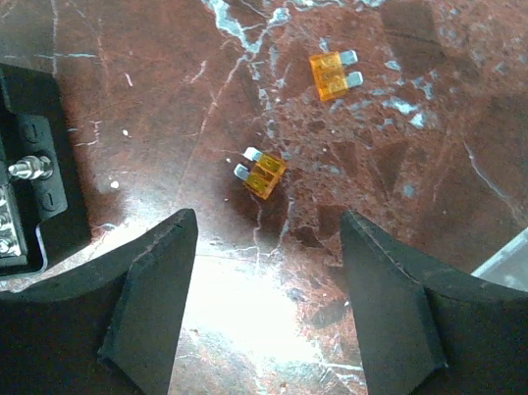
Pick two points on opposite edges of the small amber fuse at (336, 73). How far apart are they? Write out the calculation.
Physical span ≈ 1.7 cm
Edge pixels: (331, 53), (343, 94)
Span in pixels = √((343 − 331)² + (94 − 53)²) = 43 px
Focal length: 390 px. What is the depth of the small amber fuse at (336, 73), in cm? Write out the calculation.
Distance from the camera = focal length × physical span / span in pixels = 390 × 1.7 / 43 = 15.4 cm
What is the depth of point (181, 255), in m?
0.13
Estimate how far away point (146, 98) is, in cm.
17.0
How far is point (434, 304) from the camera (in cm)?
6.7
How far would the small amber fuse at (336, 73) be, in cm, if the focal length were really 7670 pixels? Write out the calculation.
Distance from the camera = focal length × physical span / span in pixels = 7670 × 1.7 / 43 = 303.2 cm
